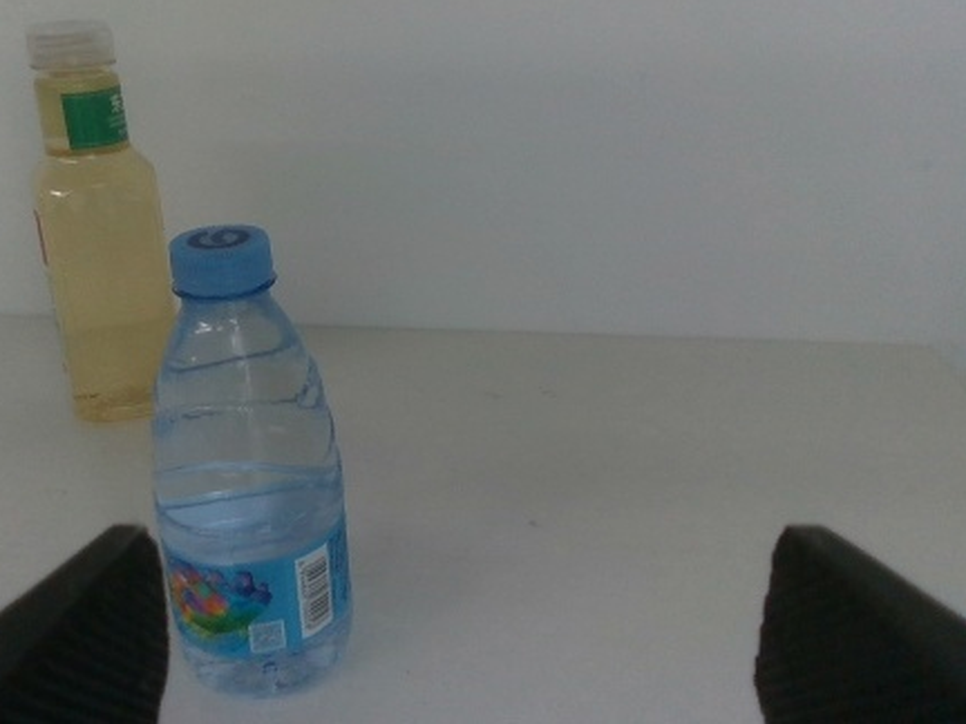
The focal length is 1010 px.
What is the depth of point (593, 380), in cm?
58.6
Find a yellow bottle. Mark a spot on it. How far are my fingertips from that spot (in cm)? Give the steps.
Where the fingertips would meet: at (470, 589), depth ≈ 11.9 cm
Yellow bottle: at (97, 222), depth ≈ 50.8 cm
Ahead = object depth - fingertip depth = 50.8 - 11.9 = 38.9 cm
Right of the fingertips ≈ -16.5 cm
Down from the fingertips ≈ -8.1 cm
Distance = √(ahead² + right² + down²) = √(38.9² + (-16.5)² + (-8.1)²) = 43.0 cm
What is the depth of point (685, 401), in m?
0.560
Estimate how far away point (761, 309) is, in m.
0.624
